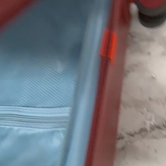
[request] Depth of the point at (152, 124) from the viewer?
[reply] I'd estimate 26.2 centimetres.
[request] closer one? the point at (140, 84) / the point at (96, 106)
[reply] That's the point at (96, 106).
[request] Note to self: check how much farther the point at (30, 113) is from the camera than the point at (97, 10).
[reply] The point at (30, 113) is 8.9 centimetres farther back.
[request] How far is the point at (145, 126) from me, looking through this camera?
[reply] Estimated at 26.4 centimetres.
